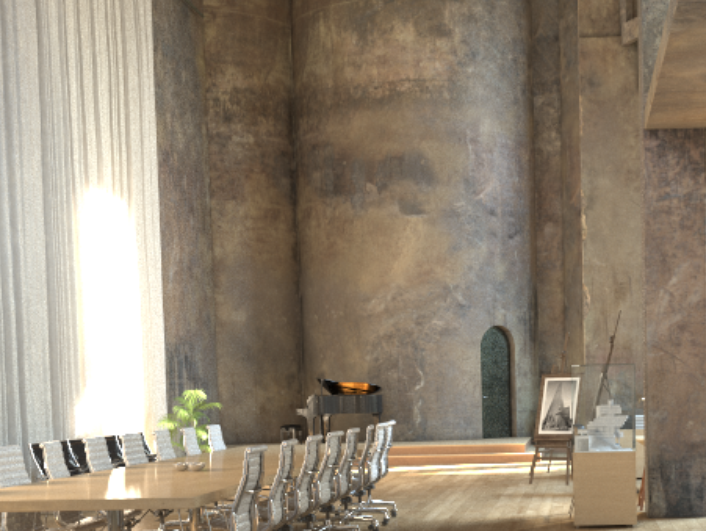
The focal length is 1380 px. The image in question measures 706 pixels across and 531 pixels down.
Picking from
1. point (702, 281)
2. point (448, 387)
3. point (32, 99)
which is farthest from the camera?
point (448, 387)

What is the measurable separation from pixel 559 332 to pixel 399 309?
3720 millimetres

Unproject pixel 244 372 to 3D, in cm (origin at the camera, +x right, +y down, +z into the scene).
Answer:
(-220, 218, 2850)

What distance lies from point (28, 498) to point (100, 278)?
1341 centimetres

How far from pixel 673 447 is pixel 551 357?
15501 millimetres

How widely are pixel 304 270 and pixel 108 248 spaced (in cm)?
814

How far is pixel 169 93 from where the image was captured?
86.1 ft

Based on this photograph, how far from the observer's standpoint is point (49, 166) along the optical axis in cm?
1958

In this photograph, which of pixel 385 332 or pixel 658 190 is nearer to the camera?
pixel 658 190

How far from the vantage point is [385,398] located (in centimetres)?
2749

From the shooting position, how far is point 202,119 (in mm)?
28389

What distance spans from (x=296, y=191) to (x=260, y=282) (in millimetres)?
2265

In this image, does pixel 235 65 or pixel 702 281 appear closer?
pixel 702 281

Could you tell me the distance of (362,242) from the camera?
2793 cm

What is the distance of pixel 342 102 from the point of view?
28402 mm

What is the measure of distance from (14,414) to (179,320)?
8.26 metres

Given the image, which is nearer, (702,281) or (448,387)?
(702,281)

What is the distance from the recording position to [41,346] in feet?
62.3

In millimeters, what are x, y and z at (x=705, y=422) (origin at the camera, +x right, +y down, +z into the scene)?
(3501, 1525, 13420)

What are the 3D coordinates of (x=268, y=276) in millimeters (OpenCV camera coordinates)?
(-1719, 259, 29042)

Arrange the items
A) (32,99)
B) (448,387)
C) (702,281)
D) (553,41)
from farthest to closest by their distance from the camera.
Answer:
(553,41) → (448,387) → (32,99) → (702,281)

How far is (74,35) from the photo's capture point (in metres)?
21.1

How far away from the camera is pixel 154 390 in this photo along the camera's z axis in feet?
77.2
